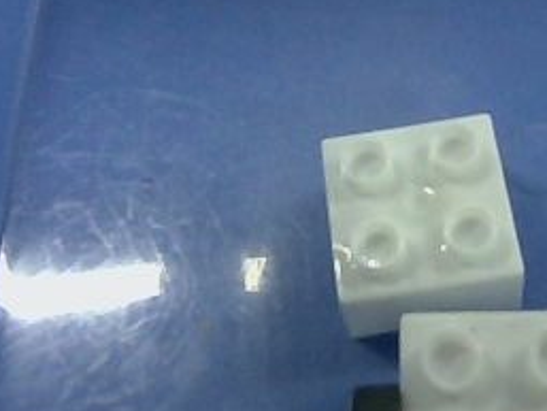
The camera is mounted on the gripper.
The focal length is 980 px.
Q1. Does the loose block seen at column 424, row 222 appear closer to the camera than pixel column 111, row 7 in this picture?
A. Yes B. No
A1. A. Yes

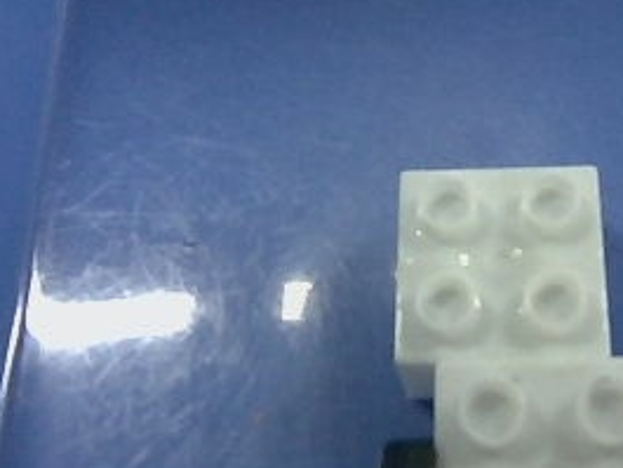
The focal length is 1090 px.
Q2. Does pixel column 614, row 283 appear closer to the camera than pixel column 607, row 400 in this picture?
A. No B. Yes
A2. A. No

